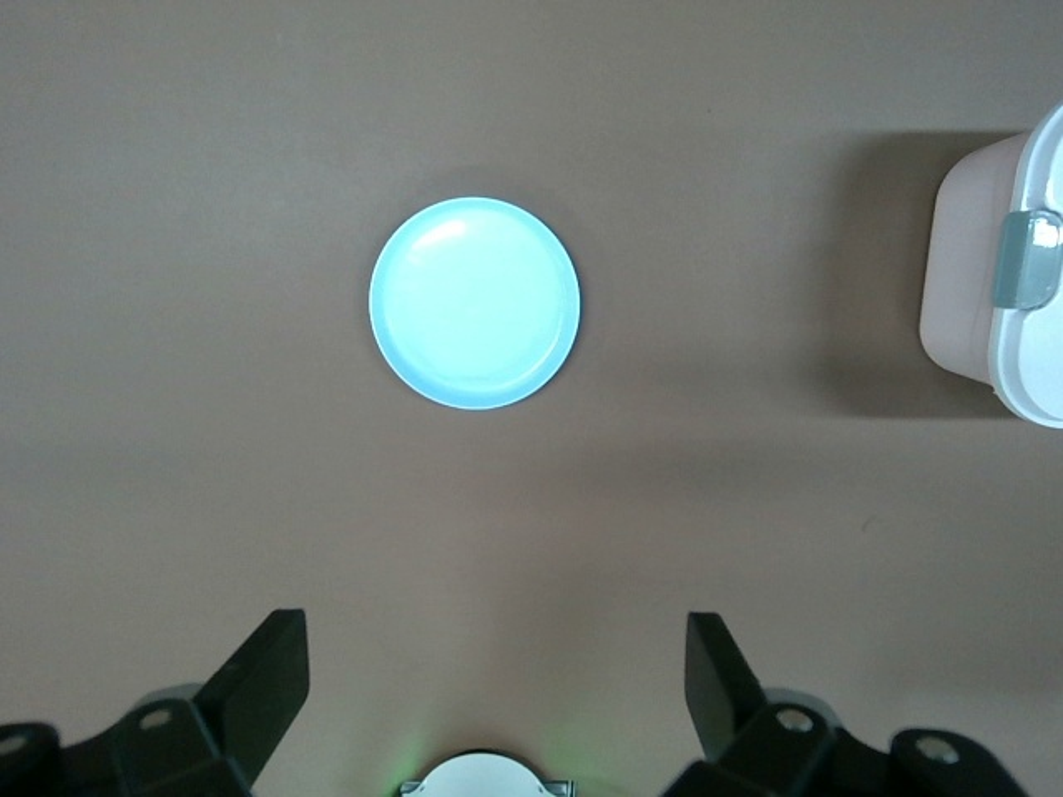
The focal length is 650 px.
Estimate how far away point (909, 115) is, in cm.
55.5
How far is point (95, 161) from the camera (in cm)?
55.6
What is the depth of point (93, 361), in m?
0.593
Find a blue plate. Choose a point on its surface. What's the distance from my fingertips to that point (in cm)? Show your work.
Where the fingertips would meet: pixel (496, 648), depth ≈ 16.4 cm
Blue plate: pixel (474, 289), depth ≈ 57.9 cm
Ahead = object depth − fingertip depth = 57.9 − 16.4 = 41.5 cm
Right of the fingertips ≈ -4.6 cm
Down from the fingertips ≈ -16.6 cm
Straight-line distance = √(ahead² + right² + down²) = √(41.5² + (-4.6)² + (-16.6)²) = 44.9 cm
